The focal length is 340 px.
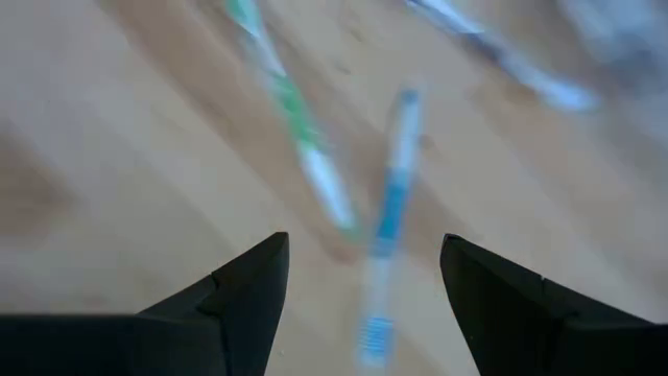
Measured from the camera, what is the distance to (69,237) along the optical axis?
0.638 feet

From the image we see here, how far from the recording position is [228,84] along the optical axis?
0.714ft

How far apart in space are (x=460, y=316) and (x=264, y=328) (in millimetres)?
52

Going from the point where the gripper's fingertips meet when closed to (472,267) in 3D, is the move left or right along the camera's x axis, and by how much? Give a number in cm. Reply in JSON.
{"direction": "right", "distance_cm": 2.4}

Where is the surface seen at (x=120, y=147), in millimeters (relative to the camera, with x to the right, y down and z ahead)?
(-129, -26, 203)

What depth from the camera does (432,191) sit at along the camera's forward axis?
23.5cm

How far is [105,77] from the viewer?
20.6 cm

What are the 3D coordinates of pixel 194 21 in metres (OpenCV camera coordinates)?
(-0.090, -0.109, 0.217)

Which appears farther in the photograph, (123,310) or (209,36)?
(209,36)

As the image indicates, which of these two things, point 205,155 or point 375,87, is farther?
point 375,87

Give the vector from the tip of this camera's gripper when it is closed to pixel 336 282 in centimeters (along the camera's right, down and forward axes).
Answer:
(-0.9, 4.1, 10.9)

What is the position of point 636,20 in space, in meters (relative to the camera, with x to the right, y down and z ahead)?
(0.226, -0.127, 0.251)

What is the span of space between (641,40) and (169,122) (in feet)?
1.135

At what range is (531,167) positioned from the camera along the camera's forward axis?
251 mm

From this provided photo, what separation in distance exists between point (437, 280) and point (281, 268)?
0.165 m

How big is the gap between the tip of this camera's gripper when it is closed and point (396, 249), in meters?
0.123

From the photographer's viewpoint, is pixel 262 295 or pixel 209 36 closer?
pixel 262 295

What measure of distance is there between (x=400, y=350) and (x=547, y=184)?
16.3 centimetres

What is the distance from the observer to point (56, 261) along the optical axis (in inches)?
7.57

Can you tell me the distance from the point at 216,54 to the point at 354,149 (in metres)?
0.109

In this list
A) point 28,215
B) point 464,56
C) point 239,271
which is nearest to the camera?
point 239,271

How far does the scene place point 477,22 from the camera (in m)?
0.252

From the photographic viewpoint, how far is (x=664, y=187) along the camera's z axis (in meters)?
0.270

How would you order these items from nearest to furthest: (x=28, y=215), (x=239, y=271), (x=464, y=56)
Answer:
1. (x=239, y=271)
2. (x=28, y=215)
3. (x=464, y=56)

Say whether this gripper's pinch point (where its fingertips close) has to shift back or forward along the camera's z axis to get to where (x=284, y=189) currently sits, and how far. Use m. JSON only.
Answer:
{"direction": "forward", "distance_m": 0.109}

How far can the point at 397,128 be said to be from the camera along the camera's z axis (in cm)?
23.5

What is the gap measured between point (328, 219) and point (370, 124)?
7.1 centimetres
